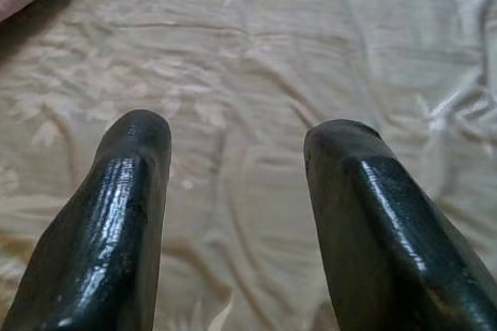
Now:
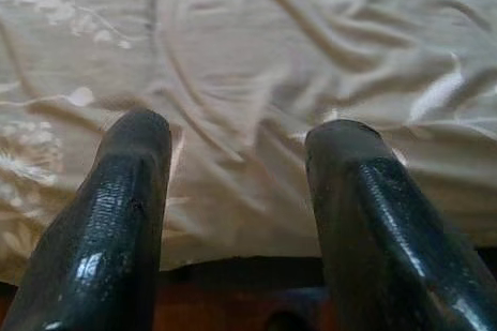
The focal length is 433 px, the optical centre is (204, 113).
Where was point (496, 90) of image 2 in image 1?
out of view
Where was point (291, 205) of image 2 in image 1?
out of view
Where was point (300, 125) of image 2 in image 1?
hidden
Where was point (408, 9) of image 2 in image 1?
[482, 208]
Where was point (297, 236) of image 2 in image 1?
out of view
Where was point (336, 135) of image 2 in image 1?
on the gripper
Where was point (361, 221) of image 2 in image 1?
on the gripper
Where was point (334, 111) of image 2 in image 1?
hidden
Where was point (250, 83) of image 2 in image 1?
[310, 254]
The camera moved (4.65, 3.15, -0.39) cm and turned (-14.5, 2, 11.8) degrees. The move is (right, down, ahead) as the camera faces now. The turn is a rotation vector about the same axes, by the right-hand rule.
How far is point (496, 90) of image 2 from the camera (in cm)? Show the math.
Same point in image 1: out of view, so can't triangulate
Depth ≈ 34.5 cm
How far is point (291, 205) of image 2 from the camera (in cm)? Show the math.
Same point in image 1: out of view, so can't triangulate
Depth ≈ 34.6 cm
